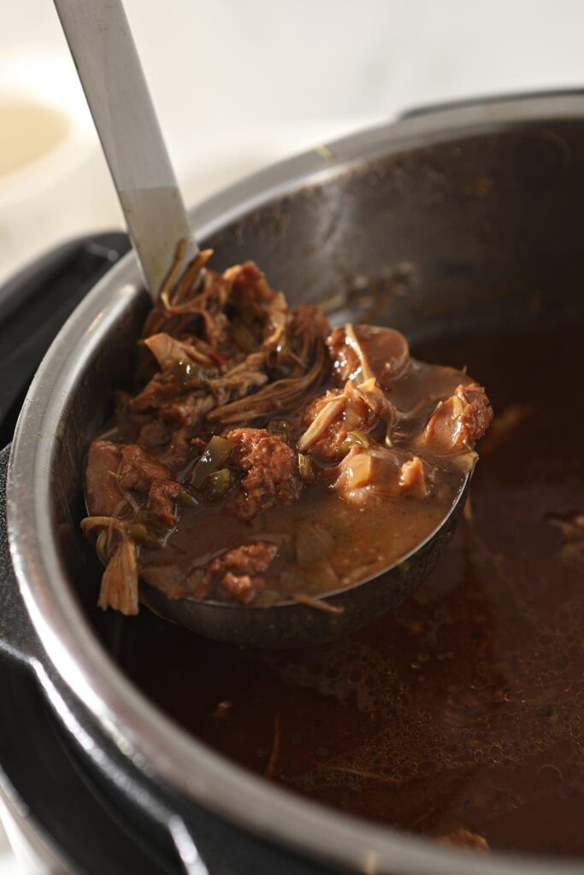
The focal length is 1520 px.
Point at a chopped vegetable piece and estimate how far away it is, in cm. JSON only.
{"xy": [211, 460], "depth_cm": 37.1}
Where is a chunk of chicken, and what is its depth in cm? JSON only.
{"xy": [380, 475], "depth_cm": 36.3}
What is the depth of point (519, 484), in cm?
44.3
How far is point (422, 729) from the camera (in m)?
0.38
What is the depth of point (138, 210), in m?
0.40
